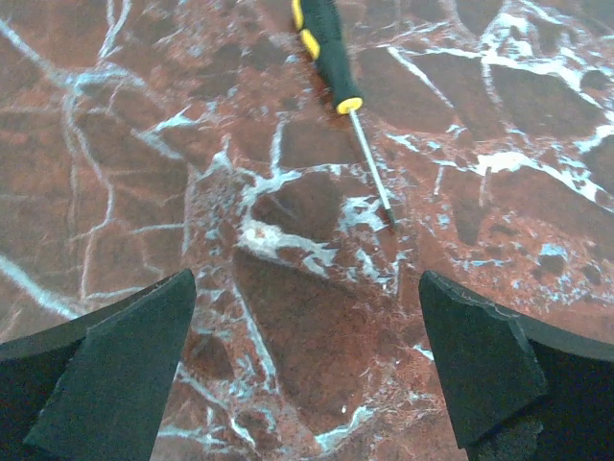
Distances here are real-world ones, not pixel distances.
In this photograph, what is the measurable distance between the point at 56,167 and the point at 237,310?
119 millimetres

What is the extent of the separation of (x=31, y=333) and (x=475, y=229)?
0.766 ft

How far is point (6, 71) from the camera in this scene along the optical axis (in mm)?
202

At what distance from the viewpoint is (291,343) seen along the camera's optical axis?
7.28 inches

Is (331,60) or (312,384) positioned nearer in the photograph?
(312,384)

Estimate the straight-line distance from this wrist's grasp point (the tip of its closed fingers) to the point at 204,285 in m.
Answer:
0.059

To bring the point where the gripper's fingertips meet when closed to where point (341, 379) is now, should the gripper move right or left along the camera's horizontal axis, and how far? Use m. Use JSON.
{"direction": "right", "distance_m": 0.022}

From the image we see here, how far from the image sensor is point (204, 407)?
0.170 meters

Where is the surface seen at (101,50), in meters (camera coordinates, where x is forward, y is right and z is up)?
(0.214, -0.119, 0.105)

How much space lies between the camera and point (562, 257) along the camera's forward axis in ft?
0.735

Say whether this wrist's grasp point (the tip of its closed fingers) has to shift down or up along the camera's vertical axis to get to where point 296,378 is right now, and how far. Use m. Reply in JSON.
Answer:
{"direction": "down", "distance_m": 0.053}

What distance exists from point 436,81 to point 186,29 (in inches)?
6.40

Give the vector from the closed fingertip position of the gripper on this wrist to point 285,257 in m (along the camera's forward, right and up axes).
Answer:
(0.048, -0.006, 0.004)

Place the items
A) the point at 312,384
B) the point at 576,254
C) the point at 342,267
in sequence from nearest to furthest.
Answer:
the point at 312,384 < the point at 342,267 < the point at 576,254

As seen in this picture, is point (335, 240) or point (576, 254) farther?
point (576, 254)

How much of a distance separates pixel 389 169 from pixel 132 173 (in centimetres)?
14.3

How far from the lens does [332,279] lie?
7.80 inches

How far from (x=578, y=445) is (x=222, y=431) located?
5.66 inches

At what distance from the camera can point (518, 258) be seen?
0.718 ft

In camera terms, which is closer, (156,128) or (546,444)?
(546,444)

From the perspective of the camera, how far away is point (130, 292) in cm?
17.9

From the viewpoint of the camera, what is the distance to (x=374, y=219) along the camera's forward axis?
0.694 feet

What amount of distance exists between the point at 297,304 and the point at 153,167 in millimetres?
106

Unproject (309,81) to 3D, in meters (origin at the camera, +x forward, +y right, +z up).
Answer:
(0.231, 0.001, 0.093)

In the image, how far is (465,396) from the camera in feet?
0.354

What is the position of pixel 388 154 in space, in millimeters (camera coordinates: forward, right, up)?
(225, 48, 47)

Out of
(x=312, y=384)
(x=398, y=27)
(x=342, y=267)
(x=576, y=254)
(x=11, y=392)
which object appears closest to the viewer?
(x=11, y=392)
